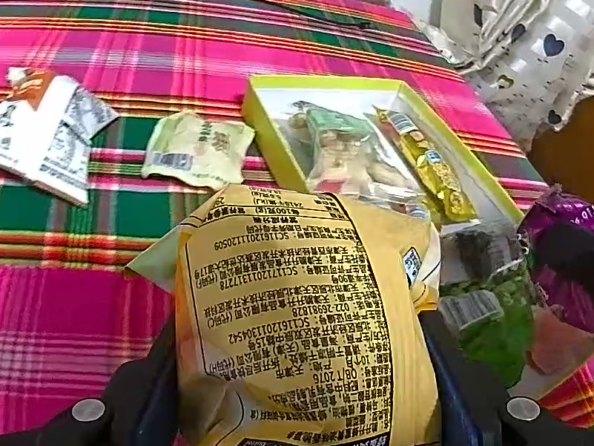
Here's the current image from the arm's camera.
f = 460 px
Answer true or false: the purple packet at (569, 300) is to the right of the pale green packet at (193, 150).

true

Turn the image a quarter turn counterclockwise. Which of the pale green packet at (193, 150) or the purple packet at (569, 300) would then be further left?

the pale green packet

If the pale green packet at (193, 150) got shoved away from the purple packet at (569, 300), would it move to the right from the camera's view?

no

